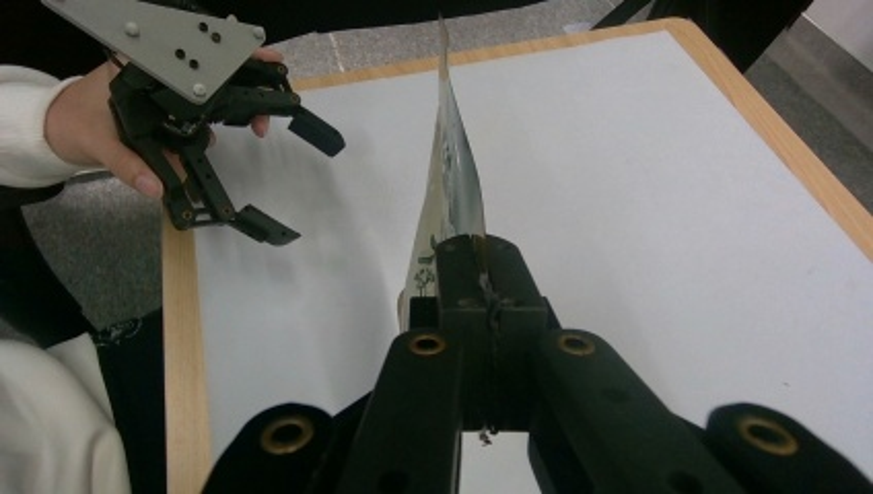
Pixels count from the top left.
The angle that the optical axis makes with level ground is 62°.
